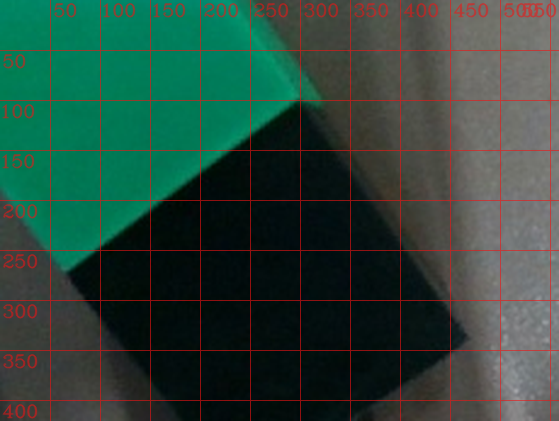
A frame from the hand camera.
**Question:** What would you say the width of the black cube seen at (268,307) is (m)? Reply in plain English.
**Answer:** Best guess: 0.033 m.

